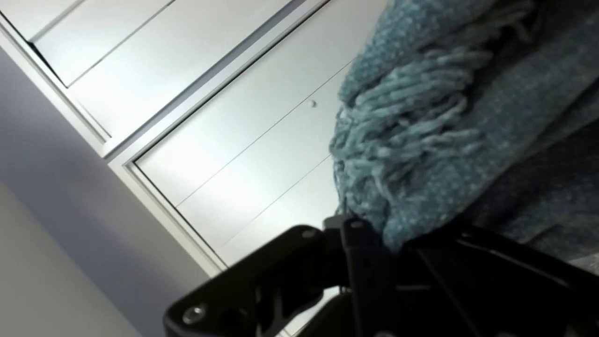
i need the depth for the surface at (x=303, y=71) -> Approximately 225.8 cm
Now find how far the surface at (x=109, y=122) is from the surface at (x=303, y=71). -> Approximately 127.8 cm
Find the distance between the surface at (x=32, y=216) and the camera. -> Approximately 216.6 cm
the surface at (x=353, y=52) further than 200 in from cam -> No
